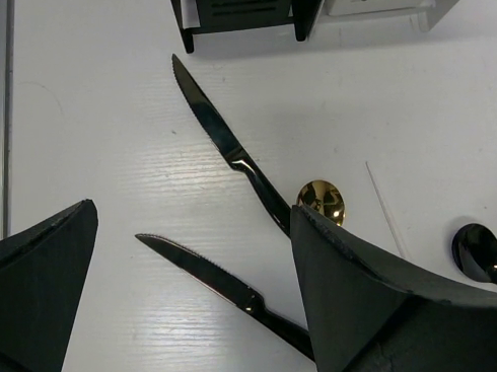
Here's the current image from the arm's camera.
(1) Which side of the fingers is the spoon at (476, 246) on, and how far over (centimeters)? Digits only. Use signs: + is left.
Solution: -21.2
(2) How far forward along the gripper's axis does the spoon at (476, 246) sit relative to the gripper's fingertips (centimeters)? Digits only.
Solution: 6.5
